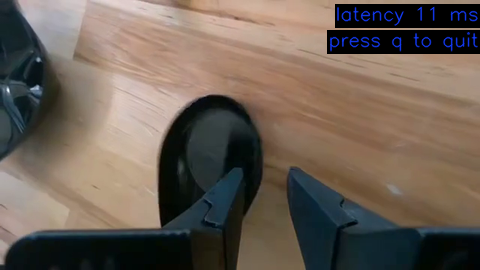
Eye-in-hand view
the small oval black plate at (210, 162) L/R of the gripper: Left
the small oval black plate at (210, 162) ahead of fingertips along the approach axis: 0.012 meters
